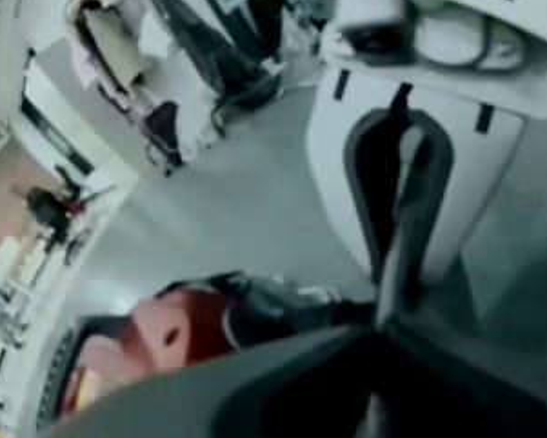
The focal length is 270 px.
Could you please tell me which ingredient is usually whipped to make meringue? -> Egg whites, usually with sugar.
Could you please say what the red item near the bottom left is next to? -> It is next to a bundle of dark, crumpled-looking material.
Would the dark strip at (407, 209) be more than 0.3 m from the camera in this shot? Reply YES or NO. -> NO
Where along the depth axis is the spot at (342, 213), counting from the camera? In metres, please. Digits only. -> 0.140
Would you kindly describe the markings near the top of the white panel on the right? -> It has short, dark vertical strips near its top edge.
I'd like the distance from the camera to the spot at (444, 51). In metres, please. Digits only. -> 0.082
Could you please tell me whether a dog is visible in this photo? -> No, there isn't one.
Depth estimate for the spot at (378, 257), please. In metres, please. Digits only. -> 0.134
